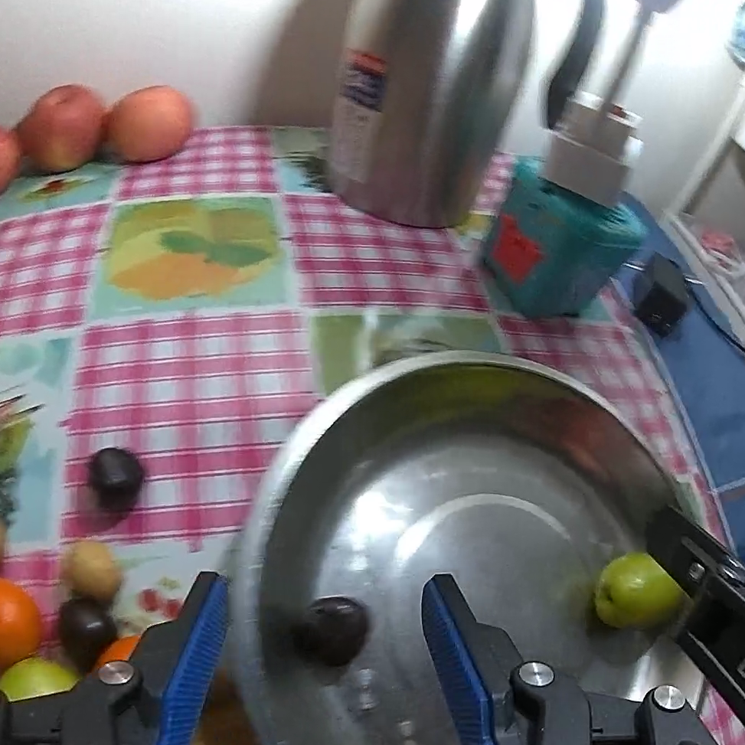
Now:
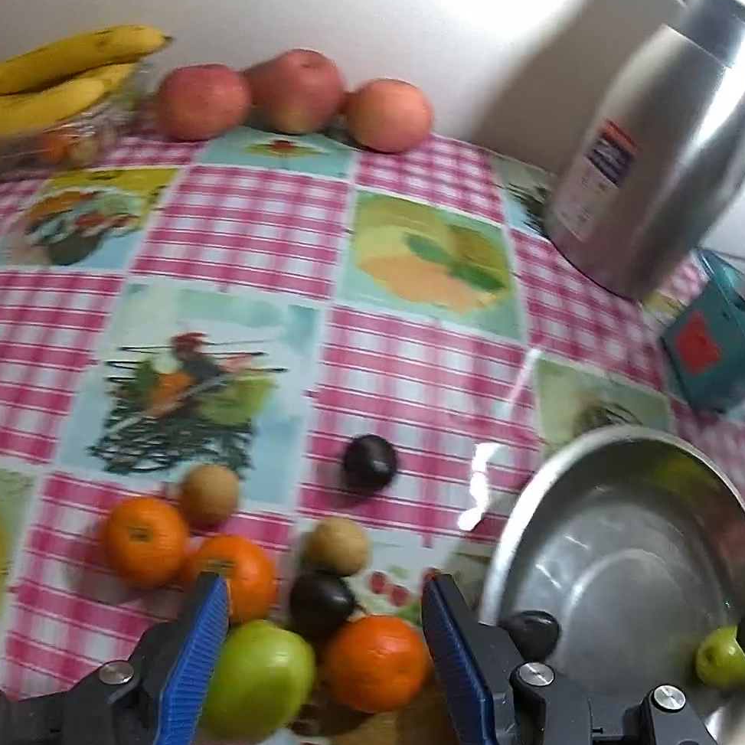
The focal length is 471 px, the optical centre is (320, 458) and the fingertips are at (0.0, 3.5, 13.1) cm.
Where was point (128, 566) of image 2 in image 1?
out of view
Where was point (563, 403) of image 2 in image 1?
[349, 355]
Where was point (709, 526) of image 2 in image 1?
[570, 443]
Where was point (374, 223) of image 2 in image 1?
[130, 234]
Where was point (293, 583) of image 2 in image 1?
[59, 616]
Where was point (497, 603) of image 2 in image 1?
[253, 600]
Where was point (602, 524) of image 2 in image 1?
[419, 476]
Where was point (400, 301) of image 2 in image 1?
[153, 303]
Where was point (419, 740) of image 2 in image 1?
out of view
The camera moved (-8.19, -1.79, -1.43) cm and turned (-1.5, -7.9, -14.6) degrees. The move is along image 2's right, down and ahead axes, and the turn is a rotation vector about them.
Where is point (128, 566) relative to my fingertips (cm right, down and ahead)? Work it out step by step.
Match in image 1: out of view, so can't triangulate
Depth ≈ 16.9 cm
Right of the camera ≈ -7.5 cm
Down from the camera ≈ 4.2 cm
Offset = (right, down, depth) - fingertips = (-7.5, 4.2, 16.9) - (0.0, 3.5, 13.1) = (-7.5, 0.7, 3.8) cm
Between the fingers? no
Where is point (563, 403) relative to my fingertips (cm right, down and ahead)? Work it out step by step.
Match in image 1: (349, 355)
Lens distortion: too large to triangulate
Depth ≈ 25.1 cm
Right of the camera ≈ 14.4 cm
Down from the camera ≈ -3.3 cm
Offset = (right, down, depth) - fingertips = (14.4, -3.3, 25.1) - (0.0, 3.5, 13.1) = (14.4, -6.8, 12.0) cm
Between the fingers? no
